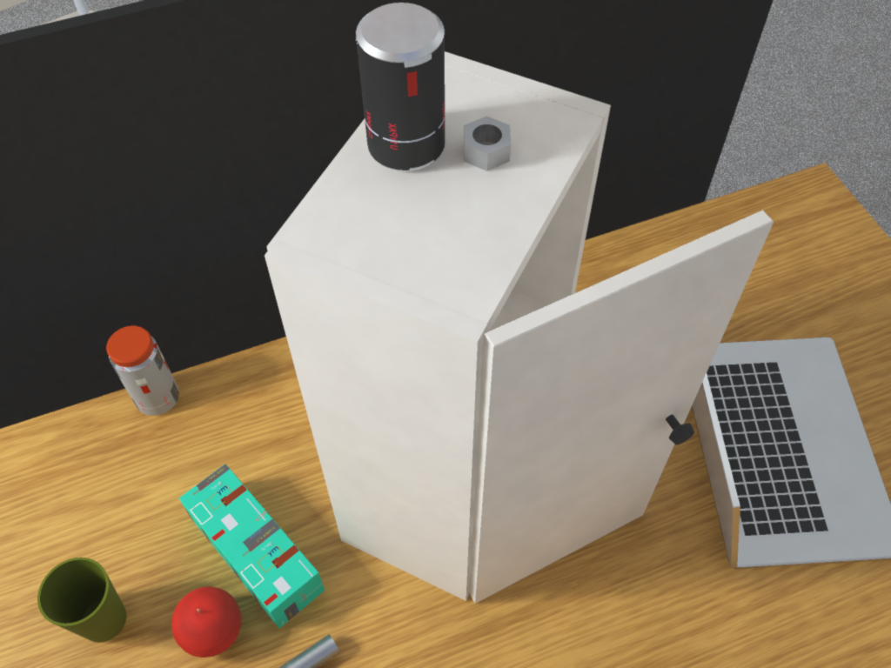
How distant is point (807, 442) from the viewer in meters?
1.29

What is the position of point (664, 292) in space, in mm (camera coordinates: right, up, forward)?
(176, 33, 743)

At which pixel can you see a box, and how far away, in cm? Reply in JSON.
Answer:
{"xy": [253, 544], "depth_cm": 115.5}

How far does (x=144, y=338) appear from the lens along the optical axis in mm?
1232

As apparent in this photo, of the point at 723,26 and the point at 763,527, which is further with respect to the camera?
the point at 723,26

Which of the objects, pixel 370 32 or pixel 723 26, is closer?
pixel 370 32

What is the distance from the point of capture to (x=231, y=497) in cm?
119.1

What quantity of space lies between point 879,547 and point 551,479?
1.766 ft

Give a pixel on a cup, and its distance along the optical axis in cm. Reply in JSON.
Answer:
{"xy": [80, 597], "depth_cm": 115.5}

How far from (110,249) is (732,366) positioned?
0.99 metres

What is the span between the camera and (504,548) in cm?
106.0

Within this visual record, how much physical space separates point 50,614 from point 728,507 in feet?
2.63

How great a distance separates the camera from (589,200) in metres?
0.90

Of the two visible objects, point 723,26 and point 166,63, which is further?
point 723,26

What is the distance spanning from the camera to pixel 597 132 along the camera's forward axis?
807 millimetres

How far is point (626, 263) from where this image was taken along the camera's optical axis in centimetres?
148.5

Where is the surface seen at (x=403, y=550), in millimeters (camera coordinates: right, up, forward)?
(-52, -267, 1139)

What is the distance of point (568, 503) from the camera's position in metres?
1.05

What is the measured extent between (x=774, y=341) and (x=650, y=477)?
0.40 meters
